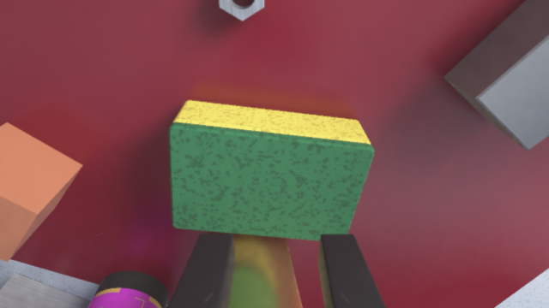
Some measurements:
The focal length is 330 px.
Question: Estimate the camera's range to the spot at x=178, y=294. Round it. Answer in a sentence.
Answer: It's roughly 8 cm from the lens.

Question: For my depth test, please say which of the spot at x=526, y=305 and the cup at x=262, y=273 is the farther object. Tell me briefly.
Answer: The spot at x=526, y=305, I'd say.

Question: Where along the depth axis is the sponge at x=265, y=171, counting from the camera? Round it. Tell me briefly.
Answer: Close to 16 cm.

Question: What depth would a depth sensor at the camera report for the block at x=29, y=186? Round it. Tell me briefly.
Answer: About 16 cm from the camera.

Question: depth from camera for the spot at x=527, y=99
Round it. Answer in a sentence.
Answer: That's 14 cm.

